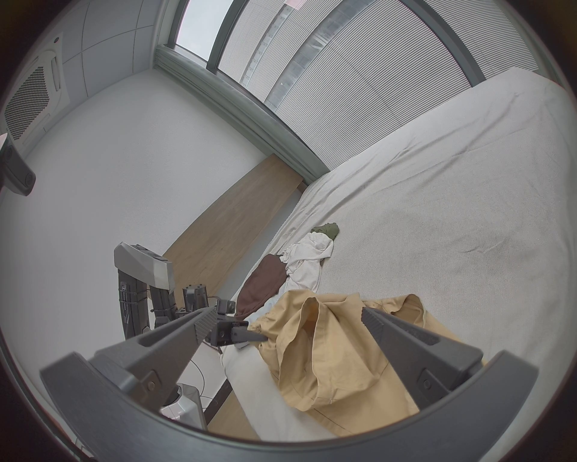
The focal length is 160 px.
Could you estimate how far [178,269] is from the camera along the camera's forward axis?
2.589 feet

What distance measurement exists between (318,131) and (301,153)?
0.234 meters

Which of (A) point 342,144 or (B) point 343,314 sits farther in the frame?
(A) point 342,144

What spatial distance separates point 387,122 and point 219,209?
133.3cm

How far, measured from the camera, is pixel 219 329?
0.805ft

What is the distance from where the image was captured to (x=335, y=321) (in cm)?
21.6

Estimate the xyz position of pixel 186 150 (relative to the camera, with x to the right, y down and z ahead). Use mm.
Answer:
(-808, -652, 1024)

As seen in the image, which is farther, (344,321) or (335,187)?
(335,187)

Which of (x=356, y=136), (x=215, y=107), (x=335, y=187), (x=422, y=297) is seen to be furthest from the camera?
(x=215, y=107)

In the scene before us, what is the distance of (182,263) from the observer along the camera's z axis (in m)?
0.811

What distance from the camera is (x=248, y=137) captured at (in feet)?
4.459

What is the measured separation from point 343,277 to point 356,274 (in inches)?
1.43

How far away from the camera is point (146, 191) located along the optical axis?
0.806 m

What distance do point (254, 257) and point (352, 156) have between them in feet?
3.647

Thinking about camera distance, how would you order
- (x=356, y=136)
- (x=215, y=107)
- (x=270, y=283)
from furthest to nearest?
(x=215, y=107), (x=356, y=136), (x=270, y=283)

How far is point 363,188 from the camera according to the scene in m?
0.591

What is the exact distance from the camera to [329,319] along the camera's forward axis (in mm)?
215

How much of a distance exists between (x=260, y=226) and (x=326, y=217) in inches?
22.66

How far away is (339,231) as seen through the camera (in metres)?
0.526

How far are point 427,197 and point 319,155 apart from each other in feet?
3.885

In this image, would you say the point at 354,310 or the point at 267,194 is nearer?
the point at 354,310

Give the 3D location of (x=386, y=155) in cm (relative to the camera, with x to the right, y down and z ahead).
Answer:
(47.9, -37.3, 63.3)

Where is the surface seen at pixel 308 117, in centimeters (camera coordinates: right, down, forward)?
(17.2, -94.6, 111.2)
